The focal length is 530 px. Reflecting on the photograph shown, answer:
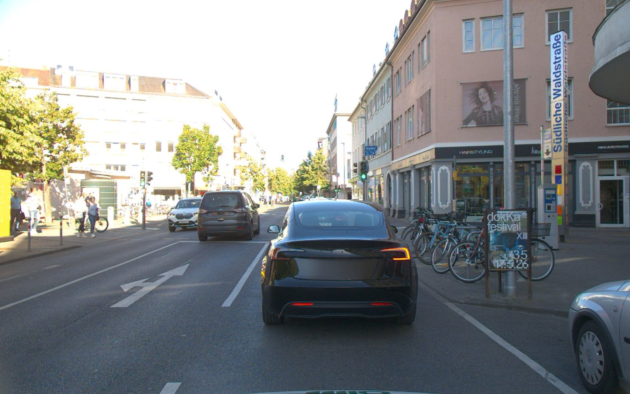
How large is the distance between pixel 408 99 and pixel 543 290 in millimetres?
26289

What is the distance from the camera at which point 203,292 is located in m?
8.52

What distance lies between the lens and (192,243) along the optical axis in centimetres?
1794

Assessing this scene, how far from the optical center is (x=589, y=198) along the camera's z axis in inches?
964

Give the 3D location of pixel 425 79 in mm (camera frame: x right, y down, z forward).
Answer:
(5783, -5942, 29055)

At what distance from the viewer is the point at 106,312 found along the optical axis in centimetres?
706

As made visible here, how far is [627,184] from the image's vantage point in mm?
24205

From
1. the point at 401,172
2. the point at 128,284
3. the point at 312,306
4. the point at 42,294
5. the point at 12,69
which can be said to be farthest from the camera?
the point at 401,172

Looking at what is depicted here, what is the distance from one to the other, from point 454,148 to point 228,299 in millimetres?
20459

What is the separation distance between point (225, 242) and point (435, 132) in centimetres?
1358

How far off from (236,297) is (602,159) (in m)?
22.1

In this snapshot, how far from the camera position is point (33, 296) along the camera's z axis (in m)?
8.55

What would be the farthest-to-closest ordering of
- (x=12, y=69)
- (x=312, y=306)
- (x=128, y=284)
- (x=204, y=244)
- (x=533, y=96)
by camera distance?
1. (x=533, y=96)
2. (x=12, y=69)
3. (x=204, y=244)
4. (x=128, y=284)
5. (x=312, y=306)

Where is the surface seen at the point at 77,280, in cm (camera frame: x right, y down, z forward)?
(-462, 157, 1008)

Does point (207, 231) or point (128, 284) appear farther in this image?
point (207, 231)

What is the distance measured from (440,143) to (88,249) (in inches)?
672

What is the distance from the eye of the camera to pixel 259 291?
867 centimetres

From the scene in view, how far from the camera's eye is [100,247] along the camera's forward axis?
17.6 m

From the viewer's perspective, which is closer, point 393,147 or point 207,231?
point 207,231

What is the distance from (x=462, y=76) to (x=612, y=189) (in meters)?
9.57

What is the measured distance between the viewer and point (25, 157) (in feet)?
69.1

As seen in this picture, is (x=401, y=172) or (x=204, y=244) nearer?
(x=204, y=244)

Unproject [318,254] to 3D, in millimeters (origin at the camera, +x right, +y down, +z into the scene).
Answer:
(-17, 624, 5662)
